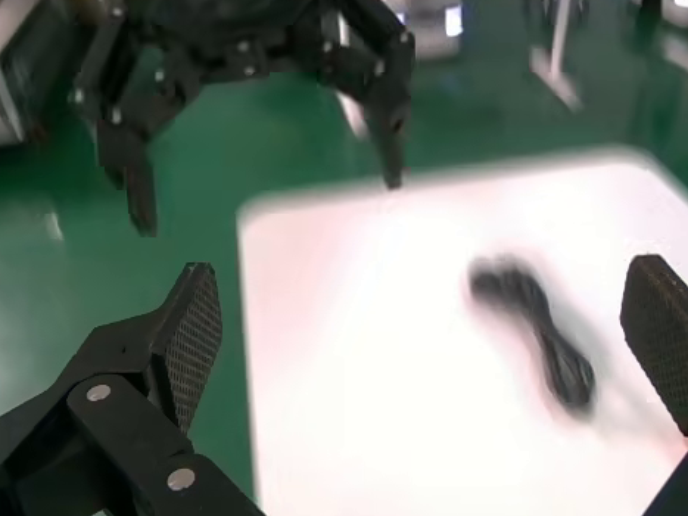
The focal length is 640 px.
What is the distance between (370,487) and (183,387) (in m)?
0.370

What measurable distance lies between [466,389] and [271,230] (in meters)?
0.267

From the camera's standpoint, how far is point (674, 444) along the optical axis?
1.548 ft

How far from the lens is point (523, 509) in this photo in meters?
0.445

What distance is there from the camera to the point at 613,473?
45.9cm

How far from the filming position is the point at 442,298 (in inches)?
23.16

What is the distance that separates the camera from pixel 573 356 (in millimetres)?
514

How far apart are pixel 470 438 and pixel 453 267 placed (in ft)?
0.597

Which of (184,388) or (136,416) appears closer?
(136,416)

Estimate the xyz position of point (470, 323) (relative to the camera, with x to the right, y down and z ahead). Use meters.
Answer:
(0.112, 0.058, 0.566)

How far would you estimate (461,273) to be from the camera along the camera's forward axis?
61.0cm

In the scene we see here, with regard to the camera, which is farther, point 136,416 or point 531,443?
point 531,443

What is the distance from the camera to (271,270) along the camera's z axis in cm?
62.5

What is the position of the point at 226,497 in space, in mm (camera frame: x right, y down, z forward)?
(-14, 29, 80)

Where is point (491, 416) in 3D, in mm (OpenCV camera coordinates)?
(115, 124, 499)

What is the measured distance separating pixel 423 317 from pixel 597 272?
178mm

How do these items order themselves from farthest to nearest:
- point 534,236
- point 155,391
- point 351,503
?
1. point 534,236
2. point 351,503
3. point 155,391

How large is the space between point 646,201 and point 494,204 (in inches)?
6.51

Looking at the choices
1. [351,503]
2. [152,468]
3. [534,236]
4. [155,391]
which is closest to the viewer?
[152,468]

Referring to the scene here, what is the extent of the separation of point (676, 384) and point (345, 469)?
38.0 cm

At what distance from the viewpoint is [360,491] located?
0.461 metres

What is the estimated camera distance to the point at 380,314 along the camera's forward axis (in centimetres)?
57.8

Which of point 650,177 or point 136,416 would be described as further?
point 650,177
